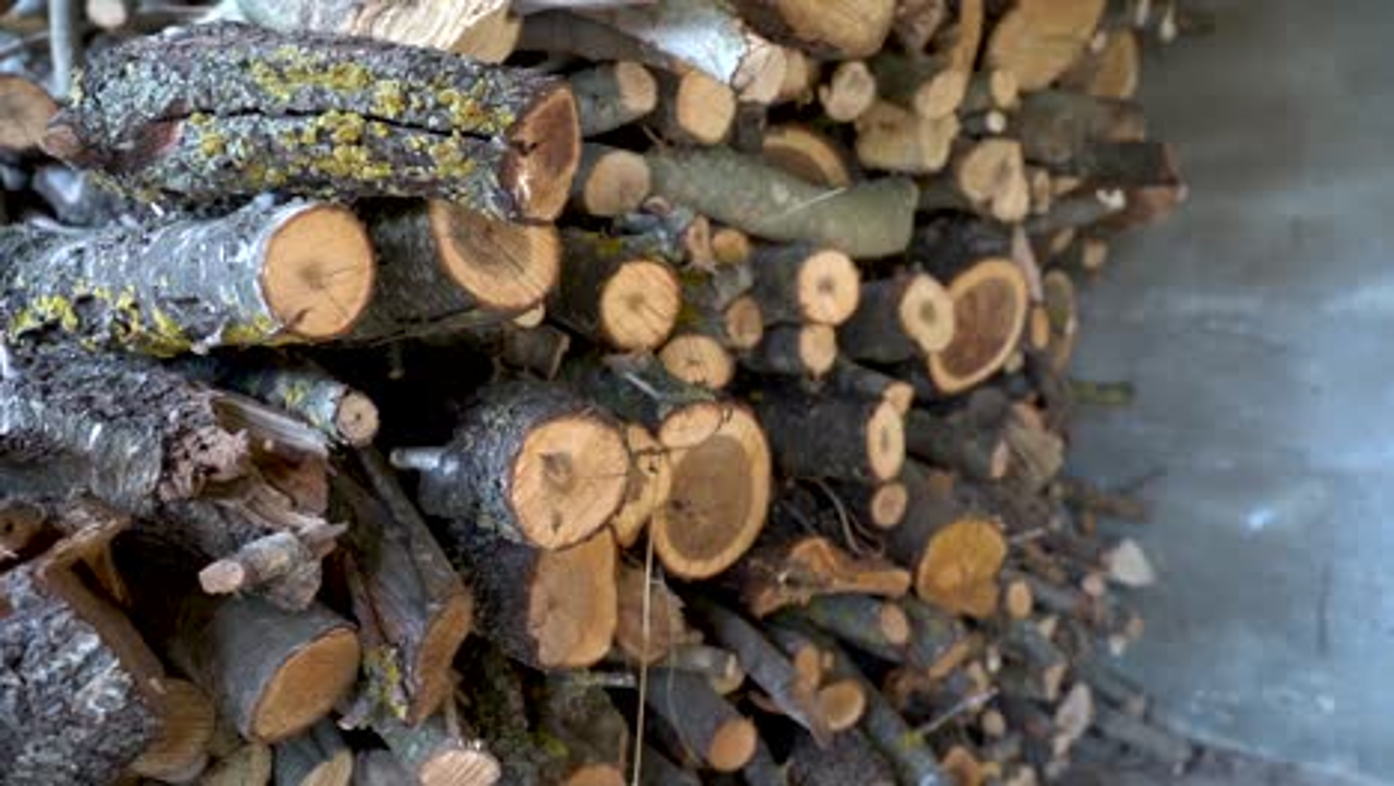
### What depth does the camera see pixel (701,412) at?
1.432m

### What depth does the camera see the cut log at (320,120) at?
1.223m

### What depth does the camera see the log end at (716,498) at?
1.511m

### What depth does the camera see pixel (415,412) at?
1.396m

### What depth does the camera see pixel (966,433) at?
1.805m

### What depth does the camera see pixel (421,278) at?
1.253m

